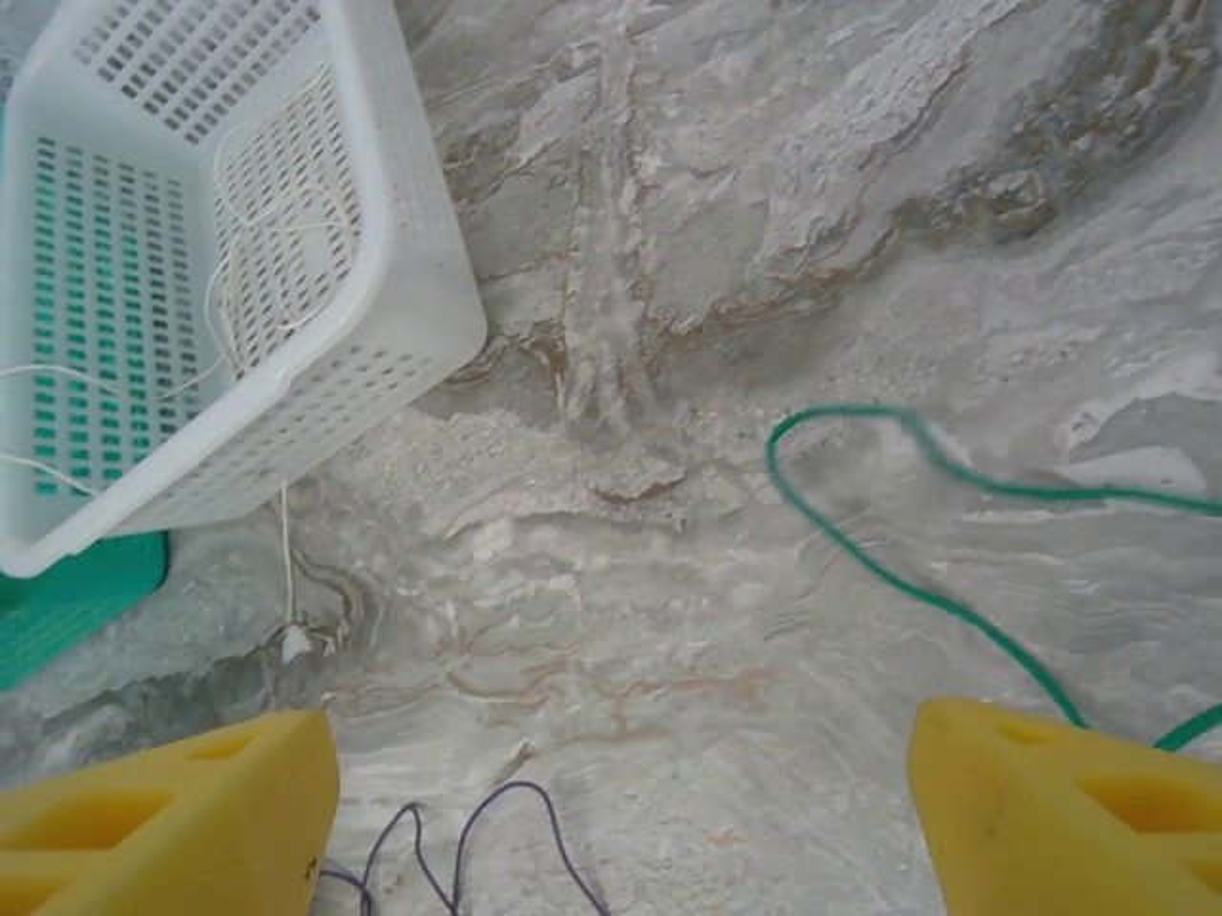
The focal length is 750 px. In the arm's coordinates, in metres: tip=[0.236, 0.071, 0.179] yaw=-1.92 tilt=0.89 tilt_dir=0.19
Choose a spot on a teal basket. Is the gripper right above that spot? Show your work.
Teal basket: pixel (58, 609)
Where the gripper would land: (905, 699)
Gap right in the image ≈ -0.410 m
Gap up in the image ≈ 0.045 m
Image right, in the arm's axes = (cos(yaw), sin(yaw)) = (cos(-1.92), sin(-1.92)) = (-0.342, -0.940)
Image up, in the arm's axes = (-sin(yaw), cos(yaw)) = (0.940, -0.342)
Move = gap right × image right + gap up × image up = -0.410 × (-0.342, -0.940) + 0.045 × (0.940, -0.342) = (0.183, 0.370) m
Goal = tip + move = (0.236, 0.071) + (0.183, 0.370) = (0.419, 0.441) m
Length of the move = √(0.183² + 0.370²) = 0.413 m
Lined up (within 0.02 m)? 0.413 ≥ 0.02, so no
